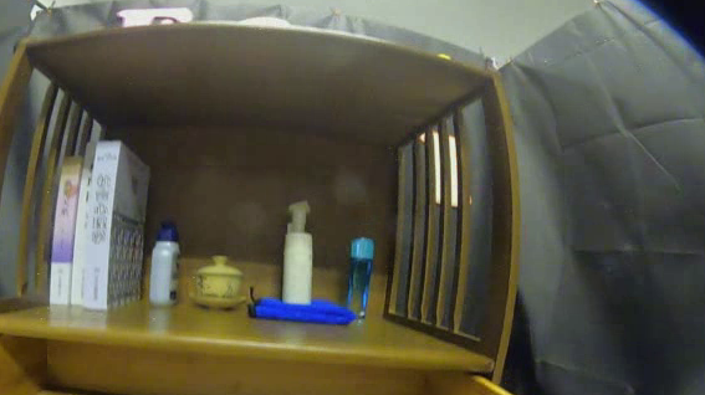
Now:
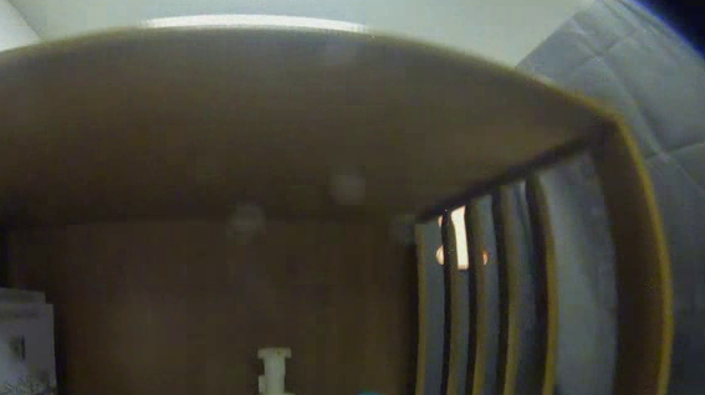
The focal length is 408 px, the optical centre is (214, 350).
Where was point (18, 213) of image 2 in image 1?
[128, 113]
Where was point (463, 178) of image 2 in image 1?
[419, 112]
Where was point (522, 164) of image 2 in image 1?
[449, 103]
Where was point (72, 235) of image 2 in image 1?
[161, 131]
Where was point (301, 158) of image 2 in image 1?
[324, 91]
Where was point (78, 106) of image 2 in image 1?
[217, 49]
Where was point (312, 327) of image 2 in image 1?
[323, 202]
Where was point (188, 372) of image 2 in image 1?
[236, 224]
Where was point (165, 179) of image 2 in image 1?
[242, 96]
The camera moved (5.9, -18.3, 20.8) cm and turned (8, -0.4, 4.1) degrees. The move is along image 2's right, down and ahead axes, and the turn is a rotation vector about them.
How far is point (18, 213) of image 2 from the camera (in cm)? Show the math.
Match in image 1: (128, 113)
Lens distortion: too large to triangulate
Estimated depth ≈ 39.3 cm
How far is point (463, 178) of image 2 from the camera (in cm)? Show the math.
Match in image 1: (419, 112)
Lens distortion: too large to triangulate
Estimated depth ≈ 26.9 cm
